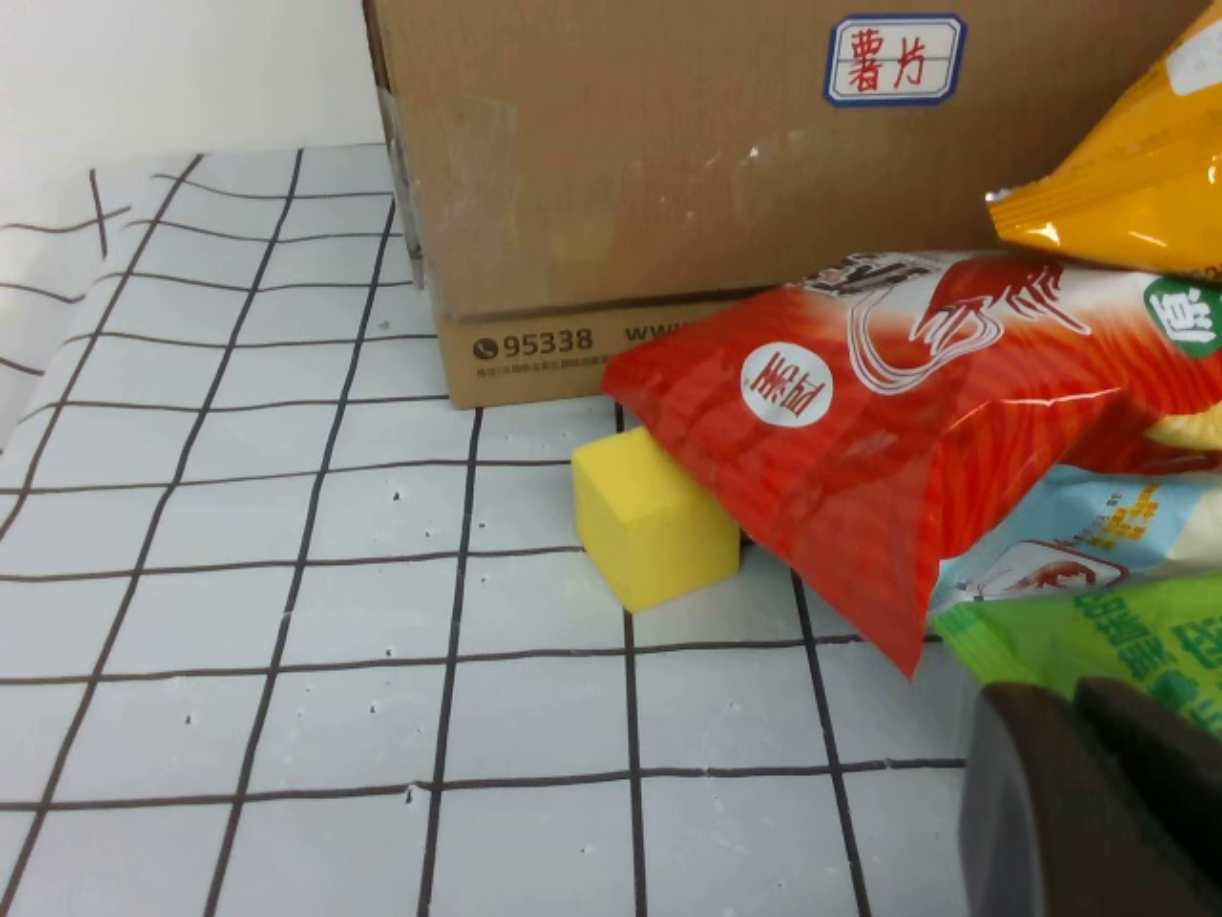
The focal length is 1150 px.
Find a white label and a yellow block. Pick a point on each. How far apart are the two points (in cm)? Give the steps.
White label: pixel (896, 58), depth ≈ 31.8 cm
Yellow block: pixel (653, 518), depth ≈ 28.7 cm
Gap across the image ≈ 14.2 cm
Depth gap = 31.8 − 28.7 = 3.1 cm
Straight-line distance = √(gap across the image² + depth gap²) = √(14.2² + 3.1²) = 14.5 cm
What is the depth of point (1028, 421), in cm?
22.8
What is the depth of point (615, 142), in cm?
32.5
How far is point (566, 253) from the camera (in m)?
0.349
